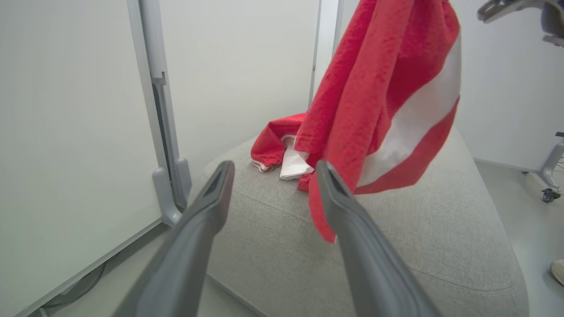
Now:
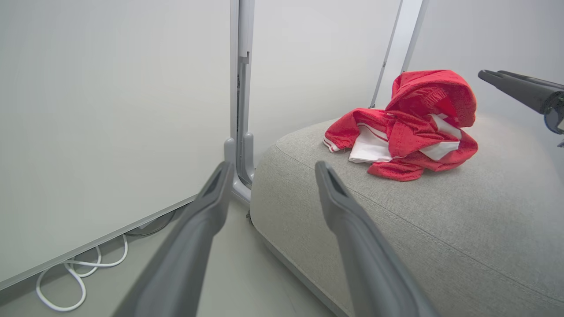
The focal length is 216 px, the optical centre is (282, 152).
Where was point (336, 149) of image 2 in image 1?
[265, 168]
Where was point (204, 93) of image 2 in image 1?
[113, 124]
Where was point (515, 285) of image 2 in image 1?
[445, 285]
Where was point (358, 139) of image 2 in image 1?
[285, 153]
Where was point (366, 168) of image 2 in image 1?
[296, 184]
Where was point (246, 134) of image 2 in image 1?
[179, 159]
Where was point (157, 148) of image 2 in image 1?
[61, 198]
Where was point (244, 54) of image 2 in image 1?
[158, 75]
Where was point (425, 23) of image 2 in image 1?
[344, 27]
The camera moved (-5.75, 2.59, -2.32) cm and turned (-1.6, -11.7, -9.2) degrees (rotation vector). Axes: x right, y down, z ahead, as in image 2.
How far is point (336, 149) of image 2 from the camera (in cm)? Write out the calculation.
In image 1: (265, 168)
Lens distortion: small
Corrected for the turn = (265, 168) rotated by (1.6, 11.7, 9.2) degrees = (307, 163)
Disparity in x = 307 - 336 = -29 px
Pixels from centre = 307 - 282 = 25 px
Depth = (focal length * move right - pixels from centre * move ahead) / disparity = (216 * (-5.75) - 25 * (-2.32)) / (-29) = (-1242 - (-58)) / (-29) = -1184 / (-29) = 40.8 cm
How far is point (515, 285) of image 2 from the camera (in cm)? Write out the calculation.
In image 1: (445, 285)
Lens distortion: too large to triangulate
Depth: about 22.1 cm
